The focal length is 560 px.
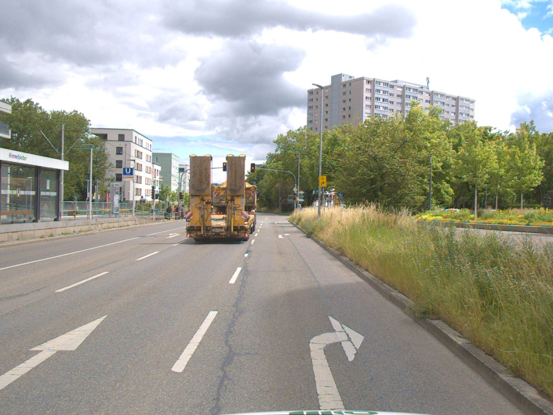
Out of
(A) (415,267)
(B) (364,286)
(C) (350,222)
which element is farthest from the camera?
(C) (350,222)

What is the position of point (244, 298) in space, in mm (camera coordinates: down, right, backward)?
(1468, -537, -9512)

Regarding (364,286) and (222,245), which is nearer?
(364,286)

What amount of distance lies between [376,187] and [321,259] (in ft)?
56.1

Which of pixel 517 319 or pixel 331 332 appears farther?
pixel 331 332

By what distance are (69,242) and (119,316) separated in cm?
1796

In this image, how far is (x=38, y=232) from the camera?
24655mm

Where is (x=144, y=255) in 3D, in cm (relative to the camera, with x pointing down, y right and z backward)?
(144, -419, -1809)

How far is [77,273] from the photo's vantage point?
1303 centimetres

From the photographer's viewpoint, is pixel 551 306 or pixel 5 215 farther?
pixel 5 215

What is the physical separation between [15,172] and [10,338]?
58.3 ft

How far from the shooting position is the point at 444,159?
5952 cm

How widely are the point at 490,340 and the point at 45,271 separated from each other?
36.0 ft

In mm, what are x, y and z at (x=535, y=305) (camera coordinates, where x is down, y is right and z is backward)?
(903, 2503, -5287)

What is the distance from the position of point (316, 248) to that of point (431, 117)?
4556 centimetres

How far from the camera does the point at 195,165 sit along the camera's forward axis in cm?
2254

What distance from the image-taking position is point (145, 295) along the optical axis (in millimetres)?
9716

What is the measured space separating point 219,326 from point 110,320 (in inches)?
60.1

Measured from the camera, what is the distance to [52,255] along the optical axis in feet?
60.3

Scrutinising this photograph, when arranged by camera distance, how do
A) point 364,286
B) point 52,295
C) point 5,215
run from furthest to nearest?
point 5,215 → point 364,286 → point 52,295

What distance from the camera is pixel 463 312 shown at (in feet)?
20.9

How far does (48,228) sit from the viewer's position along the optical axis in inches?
1013

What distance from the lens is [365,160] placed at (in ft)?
99.9
